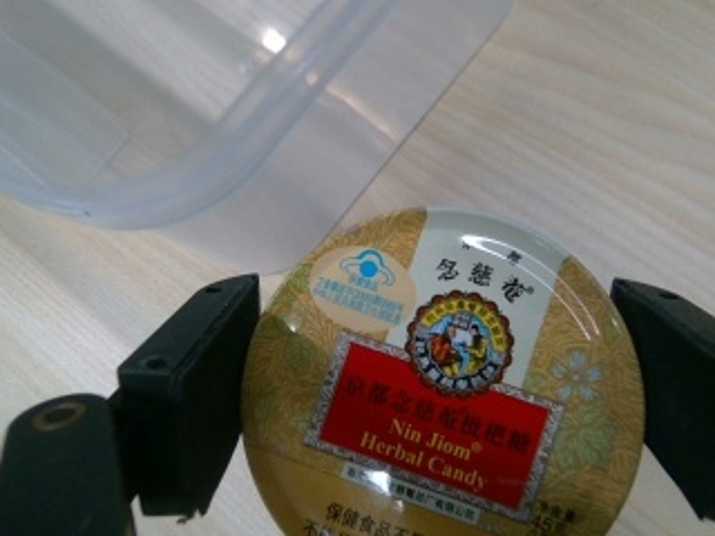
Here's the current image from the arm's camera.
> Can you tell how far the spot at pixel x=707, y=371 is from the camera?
approximately 6.6cm
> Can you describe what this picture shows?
A round, gold-coloured Nin Jiom Herbal Candy tin sits between two black gripper jaws, with a clear plastic container behind it on a light wood-grain surface.
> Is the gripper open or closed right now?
Open, with its jaws apart.
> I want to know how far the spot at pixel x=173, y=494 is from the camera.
approximately 6.7cm
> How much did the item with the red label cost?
The photo doesn't show a price, so I can't tell what it cost.
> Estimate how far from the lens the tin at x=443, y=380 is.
approximately 7.1cm
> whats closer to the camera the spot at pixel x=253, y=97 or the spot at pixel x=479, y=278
the spot at pixel x=479, y=278
